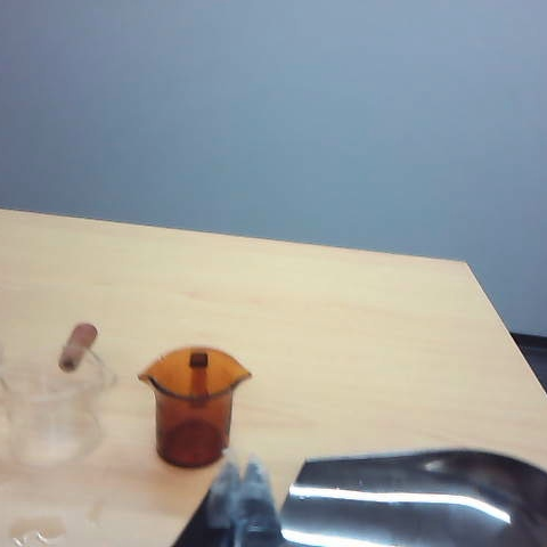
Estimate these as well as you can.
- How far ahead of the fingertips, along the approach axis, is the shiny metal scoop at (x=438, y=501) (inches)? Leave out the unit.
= 5.0
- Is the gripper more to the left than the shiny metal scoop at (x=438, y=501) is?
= Yes
